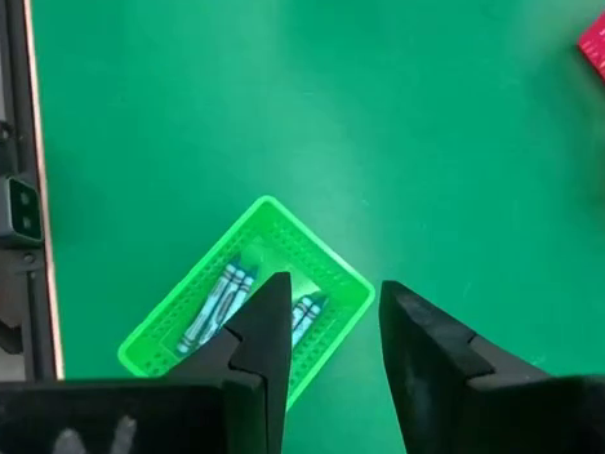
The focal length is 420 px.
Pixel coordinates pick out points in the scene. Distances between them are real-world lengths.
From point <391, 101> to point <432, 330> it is 37.8 cm.
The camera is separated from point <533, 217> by 42.2 cm.
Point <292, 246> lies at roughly 33.8 cm from the camera.
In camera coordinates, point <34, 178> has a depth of 33.2 cm.
